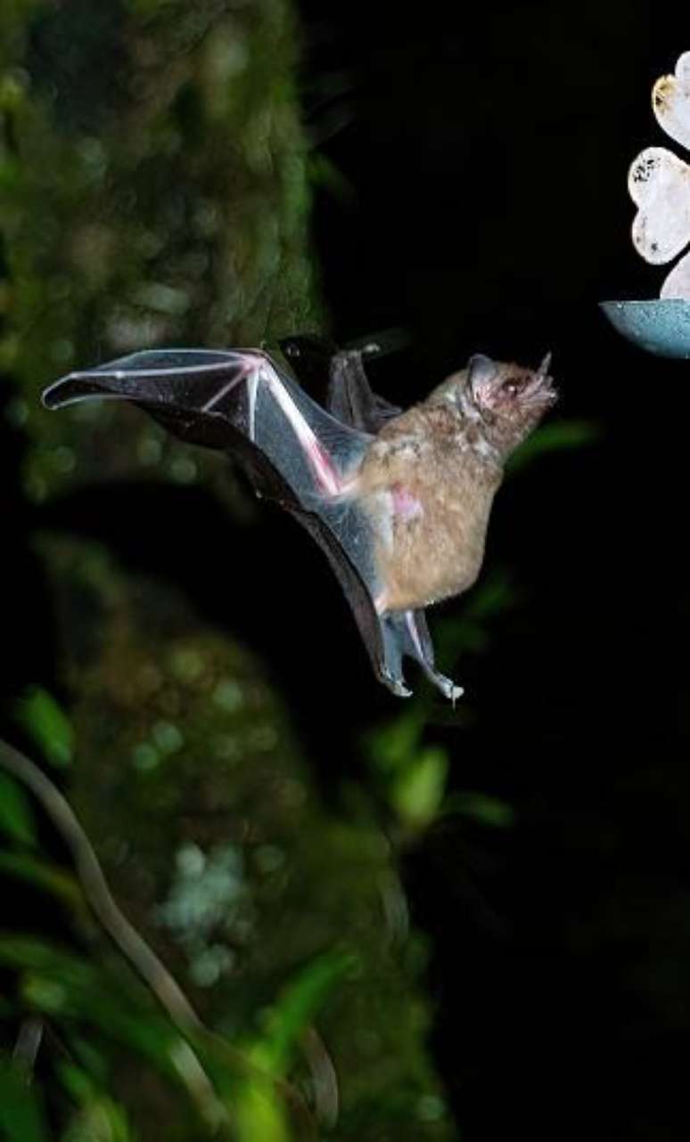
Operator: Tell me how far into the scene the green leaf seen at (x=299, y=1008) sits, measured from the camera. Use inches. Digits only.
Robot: 41.9
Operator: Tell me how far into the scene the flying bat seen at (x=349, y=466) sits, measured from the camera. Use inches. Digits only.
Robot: 25.9
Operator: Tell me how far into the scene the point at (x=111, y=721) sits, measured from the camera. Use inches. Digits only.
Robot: 44.0
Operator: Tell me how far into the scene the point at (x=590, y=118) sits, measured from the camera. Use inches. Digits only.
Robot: 50.0
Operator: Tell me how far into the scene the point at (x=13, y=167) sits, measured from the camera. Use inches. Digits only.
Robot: 40.8
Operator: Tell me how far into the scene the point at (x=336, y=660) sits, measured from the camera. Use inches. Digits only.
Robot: 46.3
